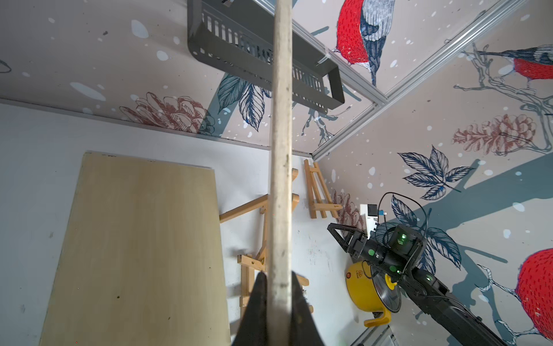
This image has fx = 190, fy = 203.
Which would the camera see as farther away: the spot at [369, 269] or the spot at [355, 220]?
The spot at [355, 220]
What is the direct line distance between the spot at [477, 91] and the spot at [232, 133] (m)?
0.828m
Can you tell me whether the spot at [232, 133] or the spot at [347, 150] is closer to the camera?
The spot at [232, 133]
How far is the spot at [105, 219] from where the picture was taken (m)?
0.391m
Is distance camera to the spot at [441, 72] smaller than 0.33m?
Nope
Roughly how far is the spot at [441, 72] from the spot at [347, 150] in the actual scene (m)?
0.433m
